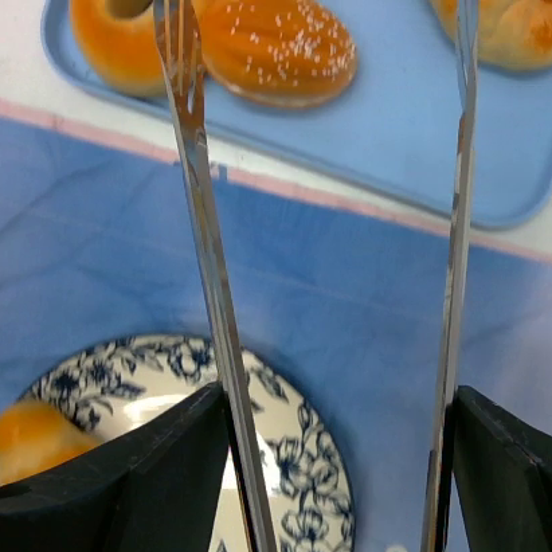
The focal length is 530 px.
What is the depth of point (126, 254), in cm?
31.2
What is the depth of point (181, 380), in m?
0.308
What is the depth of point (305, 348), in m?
0.311
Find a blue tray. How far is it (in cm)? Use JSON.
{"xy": [408, 134], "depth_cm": 30.7}
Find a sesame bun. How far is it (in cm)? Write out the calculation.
Pixel: (277, 47)
Edge pixels: (203, 54), (356, 54)
Apparent size = 356 - 203 = 153 px
Real size ≈ 7.9 cm
Distance = focal length × real size / apparent size = 530 × 7.9 / 153 = 27.4 cm
